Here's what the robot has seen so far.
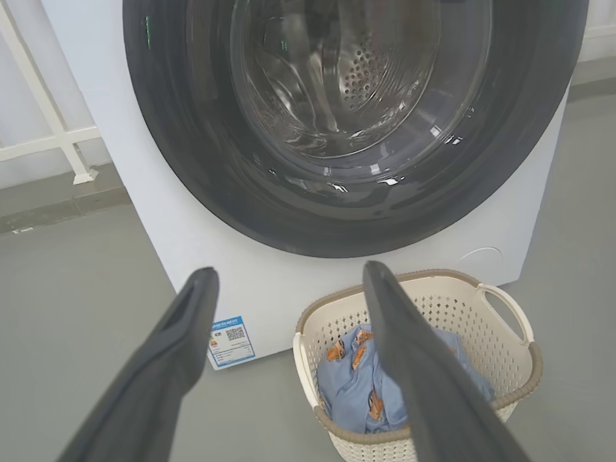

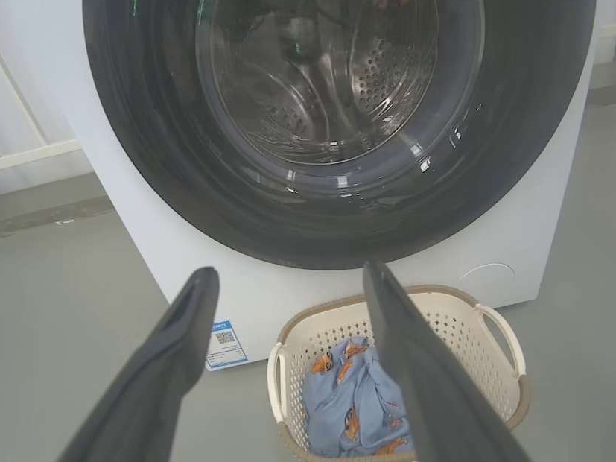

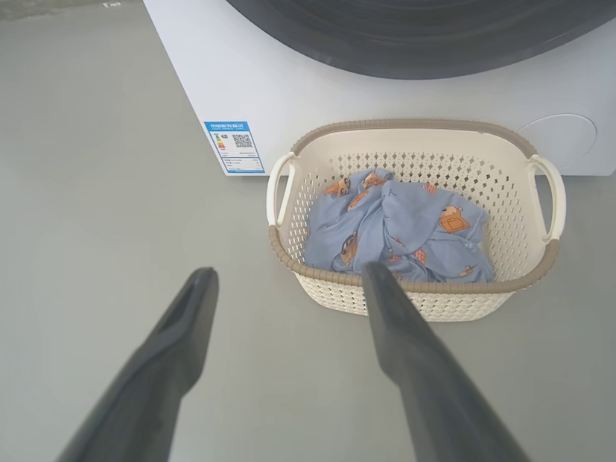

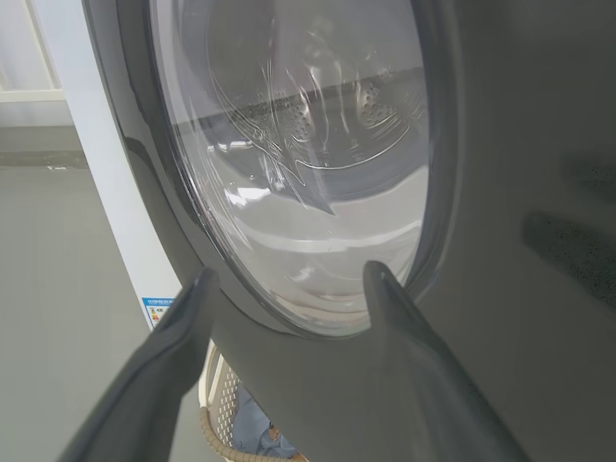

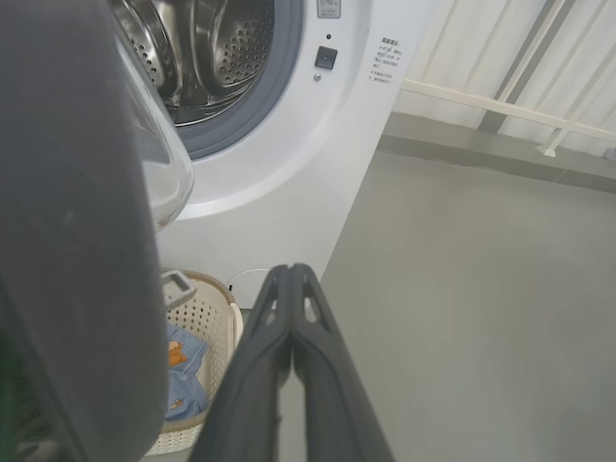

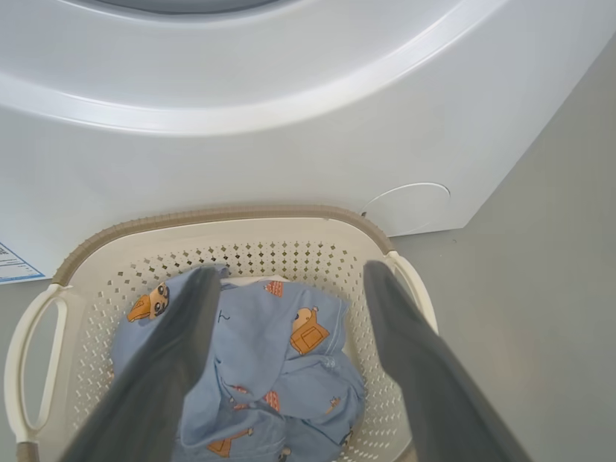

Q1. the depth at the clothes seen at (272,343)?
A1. 326 millimetres

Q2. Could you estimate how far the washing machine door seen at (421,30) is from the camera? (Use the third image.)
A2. 328 millimetres

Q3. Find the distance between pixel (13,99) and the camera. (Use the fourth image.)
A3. 1117 millimetres

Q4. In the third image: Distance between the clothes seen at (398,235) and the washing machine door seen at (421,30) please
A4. 213 millimetres

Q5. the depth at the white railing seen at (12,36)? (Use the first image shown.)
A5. 861 millimetres

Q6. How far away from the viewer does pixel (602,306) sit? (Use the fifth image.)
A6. 972 millimetres

